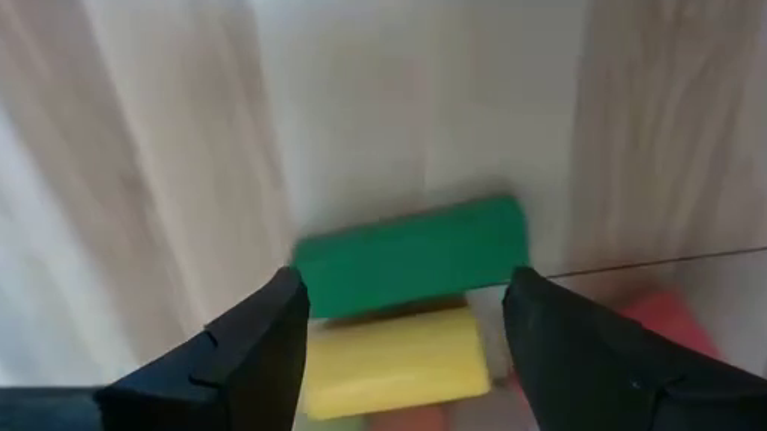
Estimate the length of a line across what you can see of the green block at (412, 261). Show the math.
Physical size: about 2.6 cm
Endpoints: (403, 218), (421, 298)
Size in the image = sqrt((421 - 403)^2 + (298 - 218)^2) = 82 px
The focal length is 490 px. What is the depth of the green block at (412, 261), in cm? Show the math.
Distance = focal length * physical size / size in the image = 490 * 2.6 / 82 = 15.5 cm
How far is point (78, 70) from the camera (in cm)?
13.3
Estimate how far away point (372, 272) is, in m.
0.151
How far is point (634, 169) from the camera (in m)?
0.148
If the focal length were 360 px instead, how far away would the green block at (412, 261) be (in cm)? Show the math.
Distance = focal length * physical size / size in the image = 360 * 2.6 / 82 = 11.4 cm
